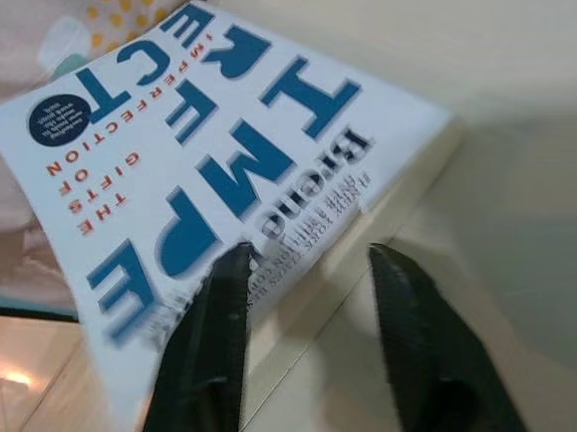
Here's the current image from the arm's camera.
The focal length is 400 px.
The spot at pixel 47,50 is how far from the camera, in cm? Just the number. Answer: 20.7
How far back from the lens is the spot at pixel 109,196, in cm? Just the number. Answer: 16.5
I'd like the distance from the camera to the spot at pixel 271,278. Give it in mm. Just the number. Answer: 125
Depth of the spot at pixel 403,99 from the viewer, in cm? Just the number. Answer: 13.3
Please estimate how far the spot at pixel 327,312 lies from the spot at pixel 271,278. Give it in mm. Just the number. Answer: 22
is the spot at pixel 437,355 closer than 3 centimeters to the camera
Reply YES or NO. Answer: NO
